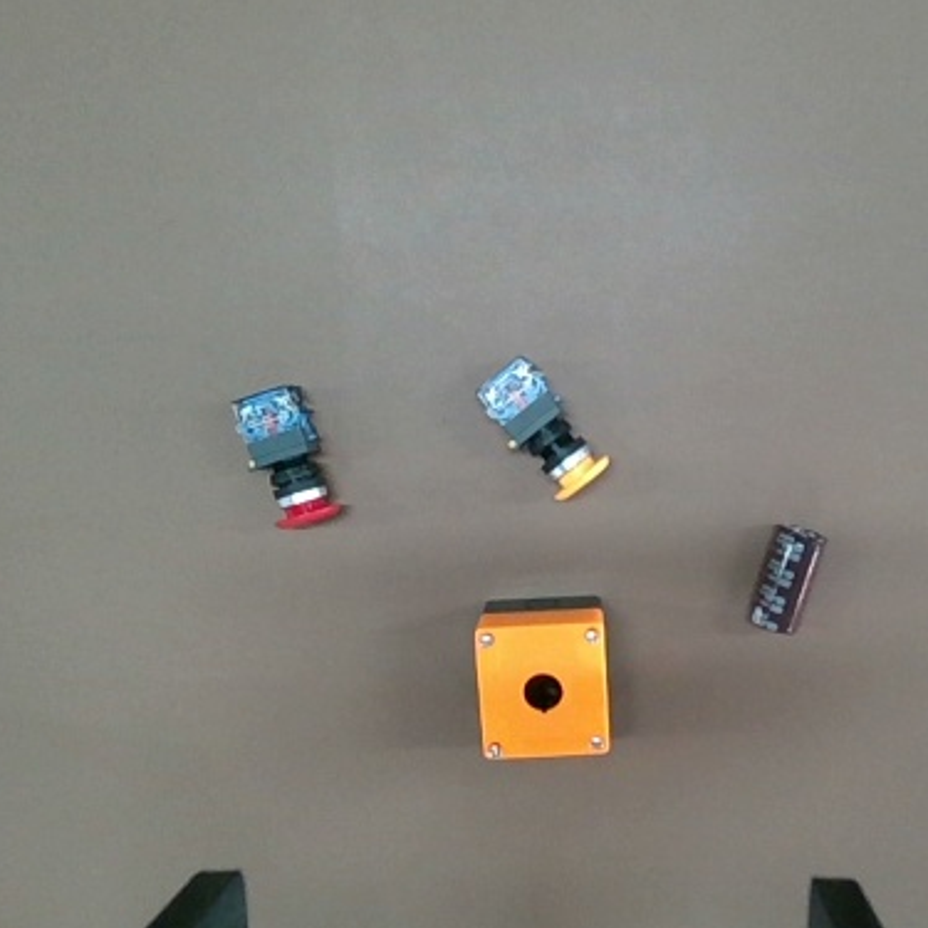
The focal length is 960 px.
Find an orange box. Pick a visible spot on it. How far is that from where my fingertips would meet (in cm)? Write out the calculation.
Where the fingertips would meet: pixel (537, 901), depth ≈ 16.4 cm
Orange box: pixel (535, 647), depth ≈ 53.2 cm
Forward = object depth - fingertip depth = 53.2 - 16.4 = 36.8 cm
Right of the fingertips ≈ -2.5 cm
Down from the fingertips ≈ -0.8 cm
Distance = sqrt(forward^2 + right^2 + down^2) = sqrt(36.8^2 + (-2.5)^2 + (-0.8)^2) = 36.9 cm
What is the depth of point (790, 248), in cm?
54.6
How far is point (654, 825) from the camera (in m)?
0.621
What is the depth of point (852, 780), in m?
0.617
